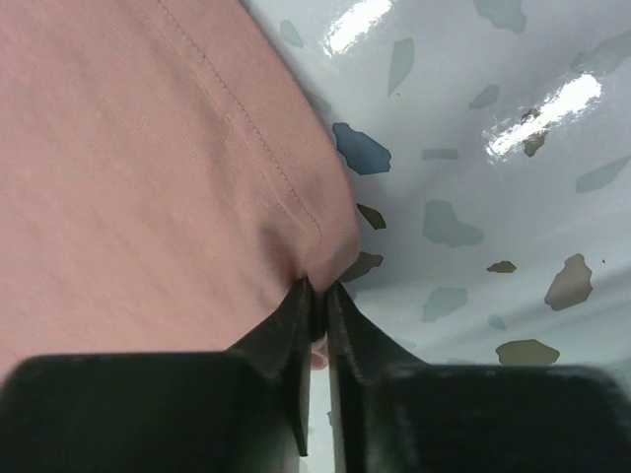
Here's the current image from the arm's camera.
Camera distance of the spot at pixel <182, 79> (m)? 0.122
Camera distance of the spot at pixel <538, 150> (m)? 0.109
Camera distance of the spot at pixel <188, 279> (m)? 0.166
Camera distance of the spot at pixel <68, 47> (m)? 0.128
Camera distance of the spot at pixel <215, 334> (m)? 0.179
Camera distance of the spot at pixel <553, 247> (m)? 0.122
